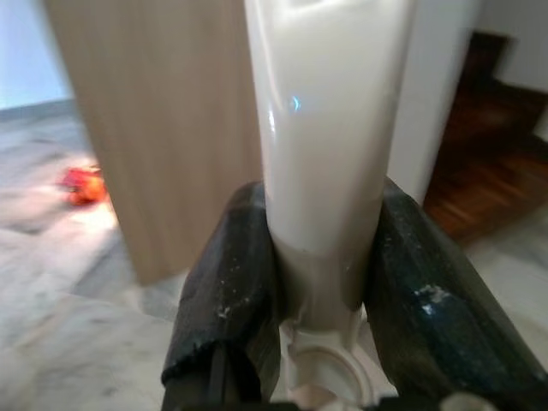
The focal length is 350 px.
I need to know: is the point at 51,353 over 70 centimetres from the camera? (Y/N)
Y.
Estimate how far from the lens the point at 205,34 is. Measure in cm. Just the number.
82
Would the point at 323,286 be more than 10 centimetres from the camera in this shot? (Y/N)
N.
Less than 200 centimetres from the camera: is that where the point at 108,378 is? (Y/N)
Y.
Give an estimate of the distance between the point at 162,296 and the point at 195,122. Measure in cm. Just the number.
54
The point at 75,396 — depth? Measure in cm. Just the number.
83
Not the pixel distance, the real one: how far is the point at 205,34 from the point at 75,396? Measure in cm. Just the number.
91
Which is at a greater distance from the camera, the point at 195,122 or the point at 162,296?
point at 162,296
